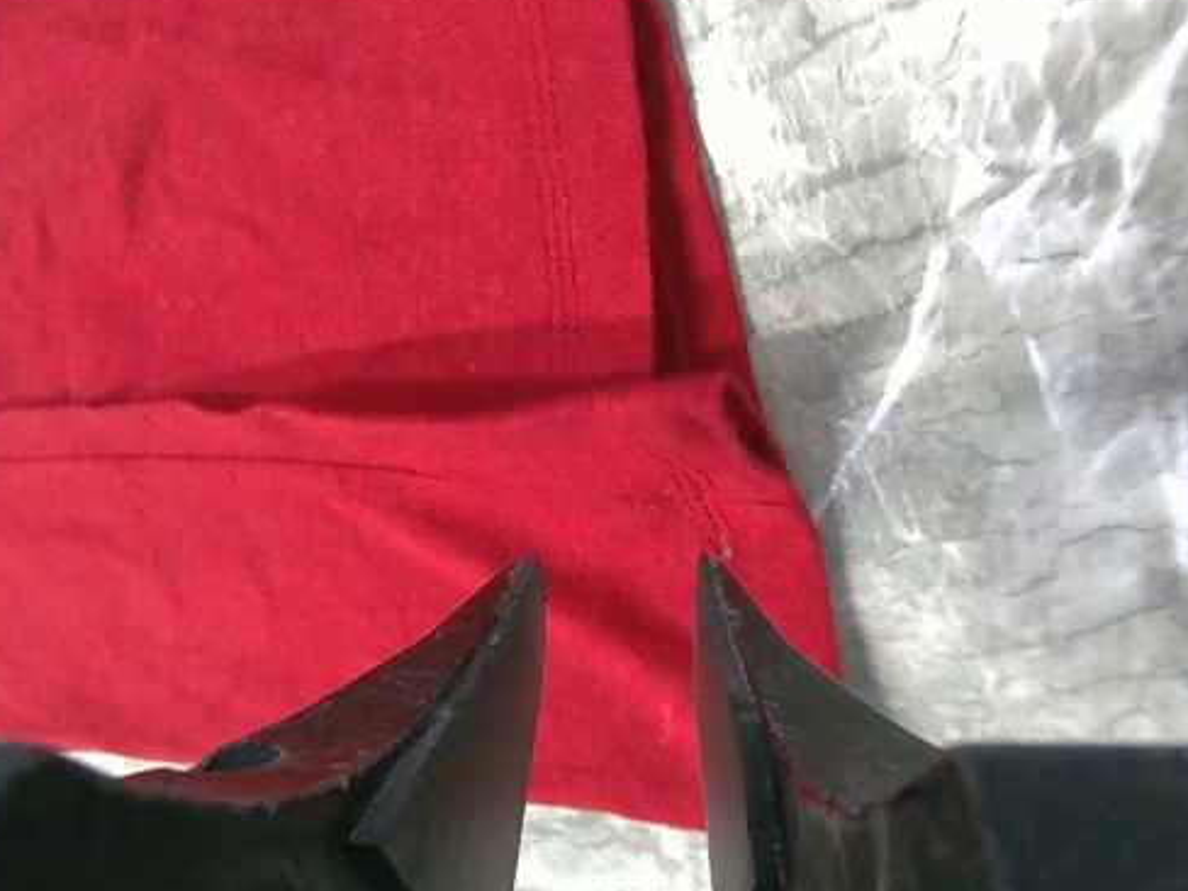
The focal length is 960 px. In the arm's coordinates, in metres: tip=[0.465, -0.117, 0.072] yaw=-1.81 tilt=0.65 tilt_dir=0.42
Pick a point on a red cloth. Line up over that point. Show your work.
Red cloth: at (293, 286)
Going straight down, the gripper lands at: (730, 474)
Error right in the image ~ -0.104 m
Error up in the image ~ 0.031 m
Image right, in the arm's axes = (cos(yaw), sin(yaw)) = (cos(-1.81), sin(-1.81)) = (-0.237, -0.972)
Image up, in the arm's axes = (-sin(yaw), cos(yaw)) = (0.972, -0.237)
Move = error right * image right + error up * image up = -0.104 * (-0.237, -0.972) + 0.031 * (0.972, -0.237) = (0.055, 0.094) m
New position = tip + move = (0.465, -0.117) + (0.055, 0.094) = (0.520, -0.023) m
Length of the move = sqrt(0.055**2 + 0.094**2) = 0.109 m
Lined up before moving (within 0.02 m)? 0.109 >= 0.02, so no
